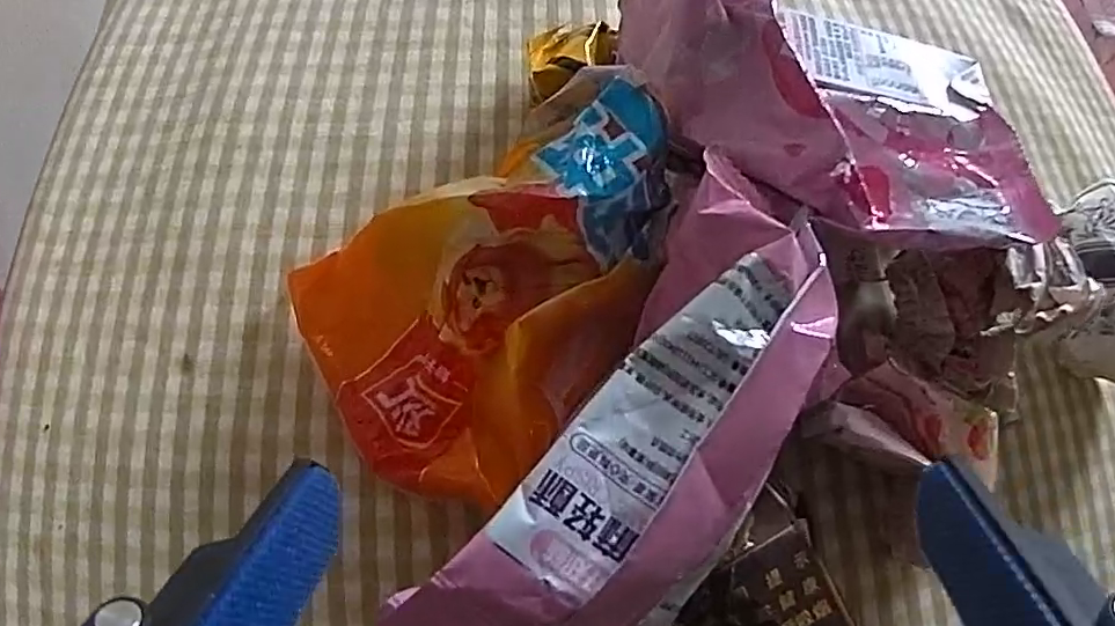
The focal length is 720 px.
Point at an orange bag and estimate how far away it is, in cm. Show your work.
Position in the image: (464, 323)
Edge pixels: (345, 423), (665, 202)
Apparent size = √((665 − 345)² + (423 − 202)²) = 389 px
Physical size ≈ 10.7 cm
Depth = focal length × physical size / apparent size = 720 × 10.7 / 389 = 19.8 cm
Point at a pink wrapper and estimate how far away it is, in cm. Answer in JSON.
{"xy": [587, 562], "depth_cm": 13.0}
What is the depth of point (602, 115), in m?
0.186
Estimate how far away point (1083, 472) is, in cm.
23.1
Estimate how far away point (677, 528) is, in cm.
13.3
